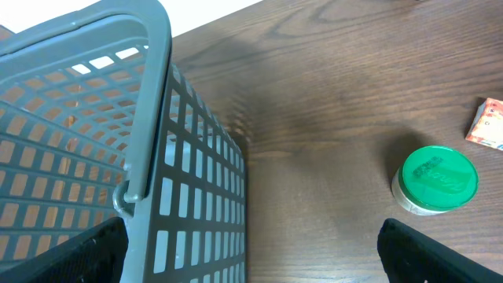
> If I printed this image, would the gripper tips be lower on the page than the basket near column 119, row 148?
Yes.
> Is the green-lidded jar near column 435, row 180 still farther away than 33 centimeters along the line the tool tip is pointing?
no
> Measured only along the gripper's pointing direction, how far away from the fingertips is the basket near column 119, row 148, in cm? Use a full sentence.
The along-axis distance from the fingertips to the basket near column 119, row 148 works out to 31.7 centimeters.
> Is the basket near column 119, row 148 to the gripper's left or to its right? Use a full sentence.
Relative to the end effector, the basket near column 119, row 148 falls on the left.
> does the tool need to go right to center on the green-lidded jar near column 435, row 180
yes
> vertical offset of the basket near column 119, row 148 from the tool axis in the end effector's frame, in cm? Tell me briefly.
Move 13.2 centimeters down.
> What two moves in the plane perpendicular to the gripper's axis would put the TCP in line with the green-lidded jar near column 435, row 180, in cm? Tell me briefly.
Shift 18.4 centimeters to the right and 7.5 centimeters down.
